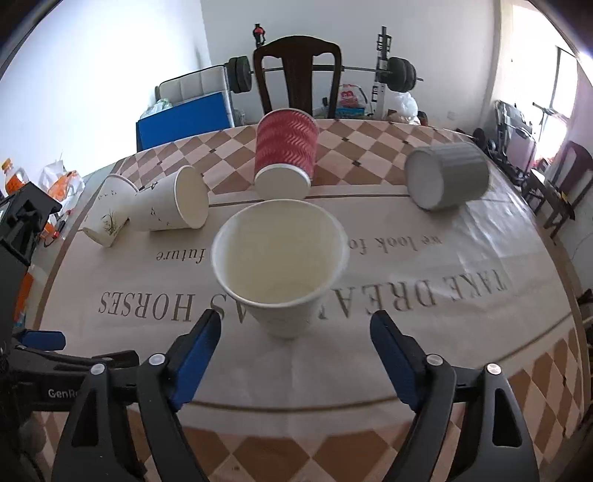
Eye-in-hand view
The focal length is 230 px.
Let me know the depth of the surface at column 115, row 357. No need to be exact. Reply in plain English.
The surface at column 115, row 357 is at a depth of 0.11 m.
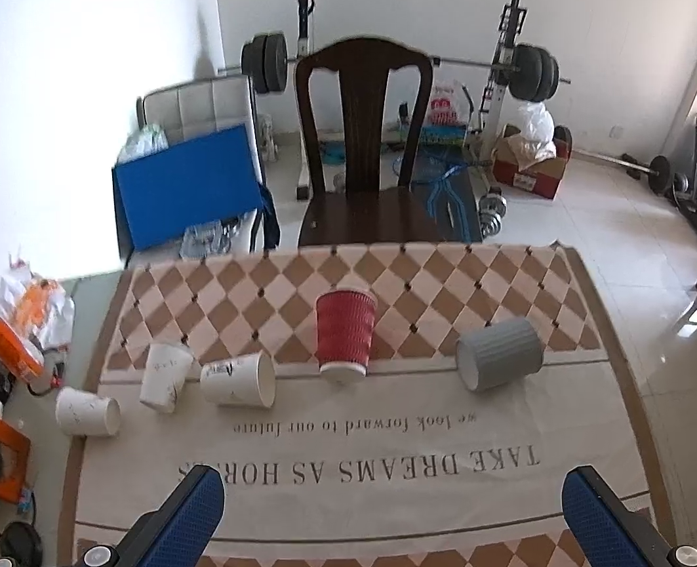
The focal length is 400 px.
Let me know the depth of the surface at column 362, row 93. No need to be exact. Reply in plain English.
The surface at column 362, row 93 is at a depth of 1.20 m.
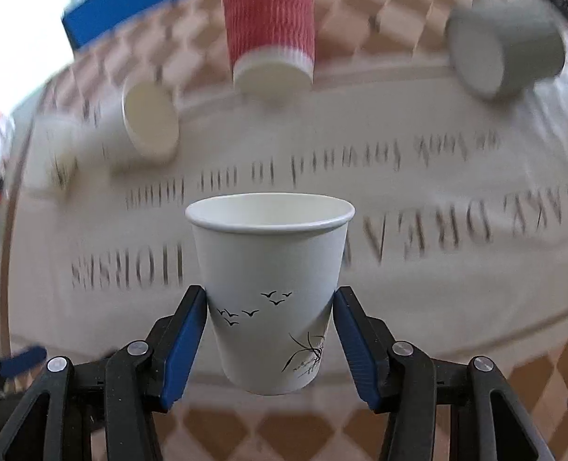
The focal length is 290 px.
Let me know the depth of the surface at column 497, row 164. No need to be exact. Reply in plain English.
The surface at column 497, row 164 is at a depth of 0.18 m.
